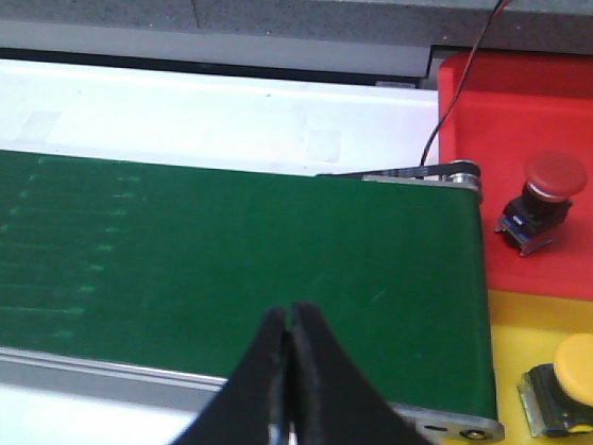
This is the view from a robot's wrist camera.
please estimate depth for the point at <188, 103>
518 mm
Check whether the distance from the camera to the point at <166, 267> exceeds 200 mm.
Yes
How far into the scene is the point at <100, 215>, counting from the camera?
350 mm
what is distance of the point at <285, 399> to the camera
88 mm
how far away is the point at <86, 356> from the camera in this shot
294 mm
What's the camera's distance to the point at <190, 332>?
298 mm
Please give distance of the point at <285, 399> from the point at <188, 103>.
468 mm
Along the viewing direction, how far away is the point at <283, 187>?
357 mm
